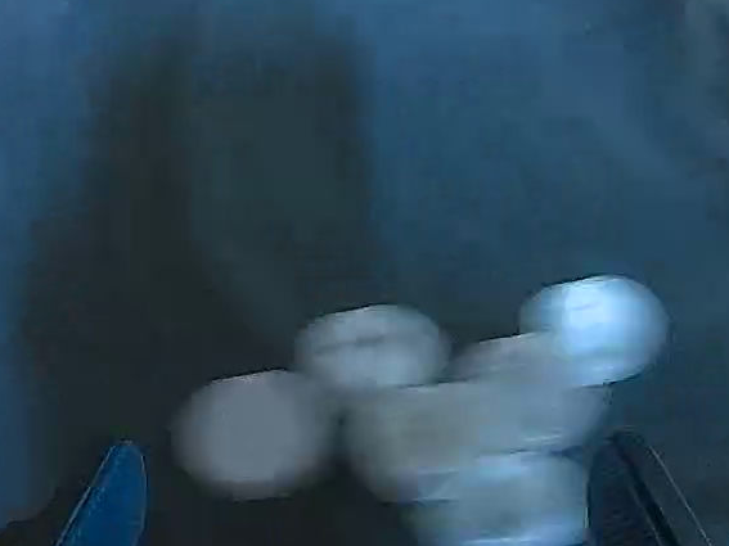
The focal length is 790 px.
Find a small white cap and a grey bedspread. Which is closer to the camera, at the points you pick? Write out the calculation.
Small white cap: pixel (252, 434), depth: about 19.3 cm
Grey bedspread: pixel (102, 75), depth: about 30.1 cm
Comparison: 19.3 < 30.1
Answer: small white cap
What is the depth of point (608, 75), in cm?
30.7
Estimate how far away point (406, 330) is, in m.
0.209
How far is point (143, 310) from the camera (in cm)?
22.9
